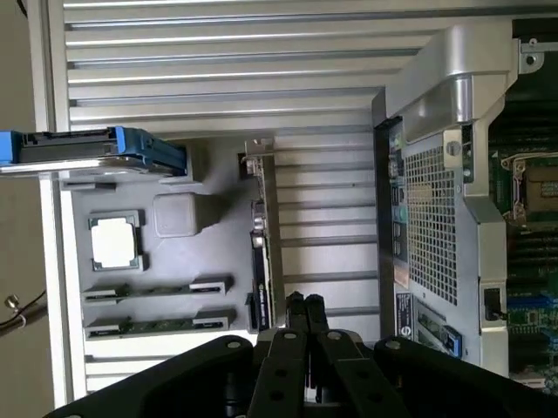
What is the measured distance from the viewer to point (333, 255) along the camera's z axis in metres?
0.371

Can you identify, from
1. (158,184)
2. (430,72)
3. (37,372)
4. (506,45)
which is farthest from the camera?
(37,372)

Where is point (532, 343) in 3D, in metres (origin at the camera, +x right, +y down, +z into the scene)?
(0.267, 0.138, 0.357)

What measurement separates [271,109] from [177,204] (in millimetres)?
187

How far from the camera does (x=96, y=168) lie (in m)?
0.220

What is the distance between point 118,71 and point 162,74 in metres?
0.048

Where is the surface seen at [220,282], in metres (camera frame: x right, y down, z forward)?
(-0.058, 0.069, 0.340)

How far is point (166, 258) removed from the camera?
14.15 inches

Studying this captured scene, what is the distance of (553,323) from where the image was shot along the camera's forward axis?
1.173 feet

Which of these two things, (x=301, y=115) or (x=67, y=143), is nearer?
(x=67, y=143)

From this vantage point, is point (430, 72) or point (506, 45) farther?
point (430, 72)

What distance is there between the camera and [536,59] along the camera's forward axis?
0.667ft

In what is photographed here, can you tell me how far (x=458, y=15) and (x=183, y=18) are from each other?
290 millimetres

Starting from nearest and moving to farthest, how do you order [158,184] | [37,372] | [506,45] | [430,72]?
[506,45], [430,72], [158,184], [37,372]

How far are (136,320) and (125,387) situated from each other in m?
0.315

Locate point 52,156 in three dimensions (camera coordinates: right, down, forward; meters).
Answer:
(-0.140, -0.035, 0.211)

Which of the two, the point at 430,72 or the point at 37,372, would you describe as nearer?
the point at 430,72

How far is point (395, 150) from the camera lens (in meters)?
0.331

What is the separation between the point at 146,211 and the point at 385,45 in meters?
0.307

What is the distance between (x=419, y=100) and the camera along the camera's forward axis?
9.99 inches

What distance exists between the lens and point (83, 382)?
0.370 meters

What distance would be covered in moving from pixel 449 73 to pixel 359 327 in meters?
0.269

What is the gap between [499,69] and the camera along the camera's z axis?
19.9 cm
